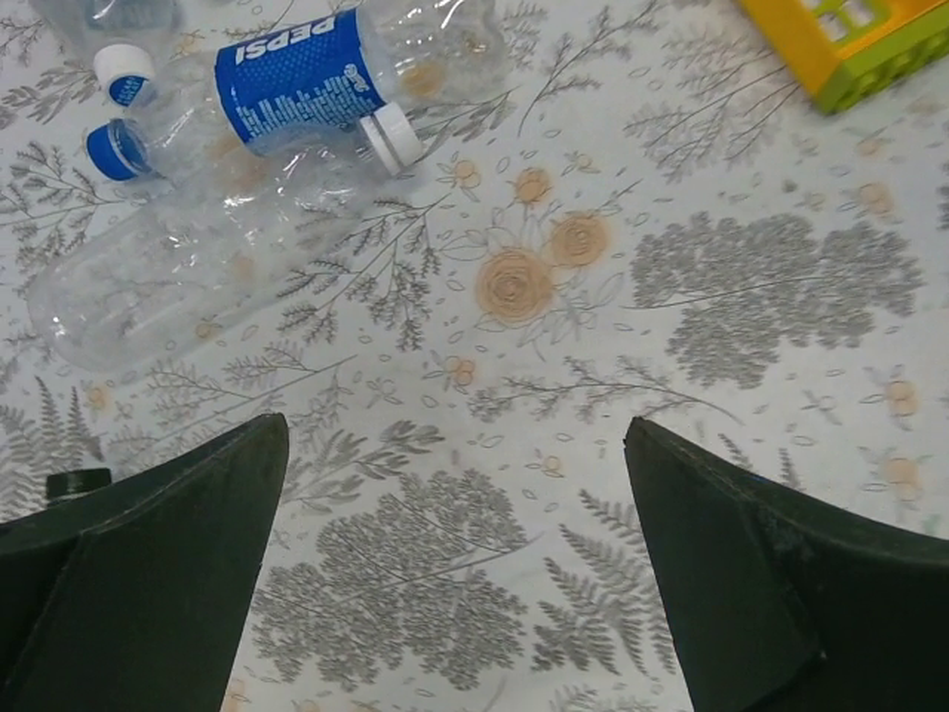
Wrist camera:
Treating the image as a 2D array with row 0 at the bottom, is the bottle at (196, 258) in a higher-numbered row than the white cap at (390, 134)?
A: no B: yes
A
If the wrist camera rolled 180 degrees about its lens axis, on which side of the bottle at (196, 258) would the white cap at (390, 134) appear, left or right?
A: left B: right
A
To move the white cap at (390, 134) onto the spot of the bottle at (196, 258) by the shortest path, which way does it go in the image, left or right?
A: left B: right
A
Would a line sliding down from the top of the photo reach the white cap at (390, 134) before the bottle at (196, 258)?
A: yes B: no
A
